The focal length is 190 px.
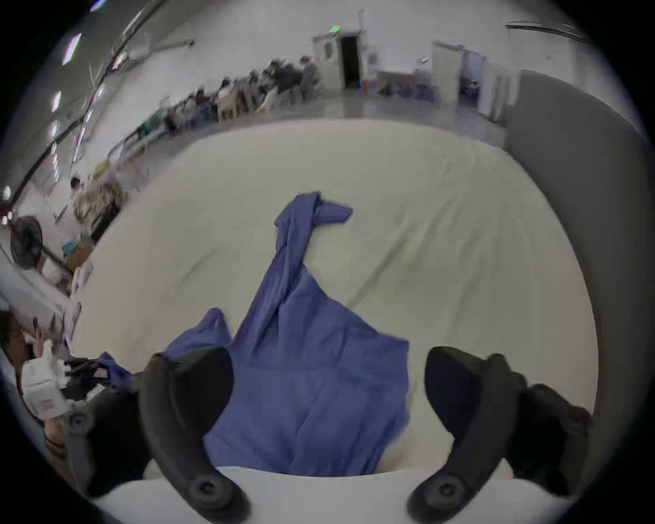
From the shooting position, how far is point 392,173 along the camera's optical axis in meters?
0.46

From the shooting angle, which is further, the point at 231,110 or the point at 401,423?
the point at 231,110

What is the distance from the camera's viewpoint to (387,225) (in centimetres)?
35.2

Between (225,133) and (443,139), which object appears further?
(225,133)

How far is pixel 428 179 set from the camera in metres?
0.44

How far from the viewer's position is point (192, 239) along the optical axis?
15.37 inches

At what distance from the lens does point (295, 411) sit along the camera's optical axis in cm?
19.1

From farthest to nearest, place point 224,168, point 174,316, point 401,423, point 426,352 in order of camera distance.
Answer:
point 224,168 → point 174,316 → point 426,352 → point 401,423

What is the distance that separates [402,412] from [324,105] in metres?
4.79

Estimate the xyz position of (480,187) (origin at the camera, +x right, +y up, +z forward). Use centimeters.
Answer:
(43.4, 21.2, 41.2)

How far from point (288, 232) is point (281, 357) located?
0.689 feet

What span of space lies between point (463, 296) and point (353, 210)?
0.854 ft

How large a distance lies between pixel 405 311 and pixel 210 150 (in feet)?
3.60

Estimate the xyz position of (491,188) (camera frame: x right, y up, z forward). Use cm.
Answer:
(48.7, 21.9, 41.1)

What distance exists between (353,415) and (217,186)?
65.6cm

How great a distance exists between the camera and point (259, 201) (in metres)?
0.44

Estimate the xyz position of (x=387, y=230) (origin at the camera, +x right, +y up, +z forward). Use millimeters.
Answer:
(110, 58, 344)

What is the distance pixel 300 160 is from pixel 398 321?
523 mm

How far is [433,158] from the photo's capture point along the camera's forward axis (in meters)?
0.51

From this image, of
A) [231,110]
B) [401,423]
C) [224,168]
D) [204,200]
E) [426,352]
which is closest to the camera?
[401,423]

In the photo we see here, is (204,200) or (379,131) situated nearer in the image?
(204,200)

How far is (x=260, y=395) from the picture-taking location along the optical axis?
20.5cm

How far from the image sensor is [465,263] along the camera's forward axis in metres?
0.29
